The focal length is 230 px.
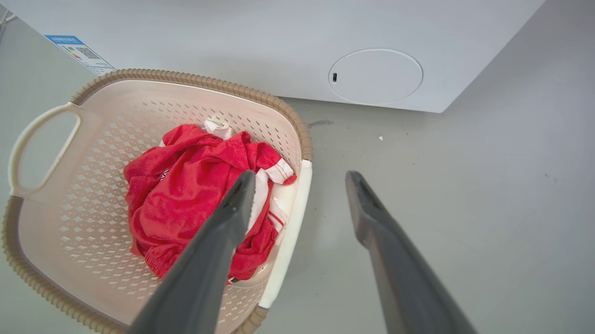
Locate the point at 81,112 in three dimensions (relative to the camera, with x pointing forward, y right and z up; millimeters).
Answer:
(279, -267, 63)

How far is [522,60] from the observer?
380 mm

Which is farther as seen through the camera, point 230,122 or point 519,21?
point 230,122

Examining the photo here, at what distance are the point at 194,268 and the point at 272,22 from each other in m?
0.26

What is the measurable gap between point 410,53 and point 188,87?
0.26 metres

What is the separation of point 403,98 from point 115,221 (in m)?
0.46

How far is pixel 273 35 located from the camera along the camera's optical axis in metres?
0.26

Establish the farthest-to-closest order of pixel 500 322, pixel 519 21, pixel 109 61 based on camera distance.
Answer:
pixel 109 61 → pixel 500 322 → pixel 519 21

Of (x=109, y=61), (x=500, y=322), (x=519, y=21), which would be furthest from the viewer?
(x=109, y=61)

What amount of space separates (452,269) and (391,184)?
0.13m

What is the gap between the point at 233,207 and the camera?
0.09 meters

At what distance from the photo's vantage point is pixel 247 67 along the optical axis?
0.33m

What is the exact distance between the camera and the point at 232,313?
21.6 centimetres

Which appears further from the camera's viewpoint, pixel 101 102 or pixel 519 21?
pixel 101 102

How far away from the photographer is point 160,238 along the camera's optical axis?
28.4 cm

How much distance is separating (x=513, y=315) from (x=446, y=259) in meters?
0.10

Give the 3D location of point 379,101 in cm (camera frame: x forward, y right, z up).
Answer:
(34.3, 12.6, 9.2)

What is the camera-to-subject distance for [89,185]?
0.30 m

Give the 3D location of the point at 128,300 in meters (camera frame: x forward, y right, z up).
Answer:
(0.228, -0.170, -0.141)

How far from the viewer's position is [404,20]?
0.21m

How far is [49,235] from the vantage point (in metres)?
0.25

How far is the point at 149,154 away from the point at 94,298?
0.19 meters

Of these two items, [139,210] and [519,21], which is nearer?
[519,21]
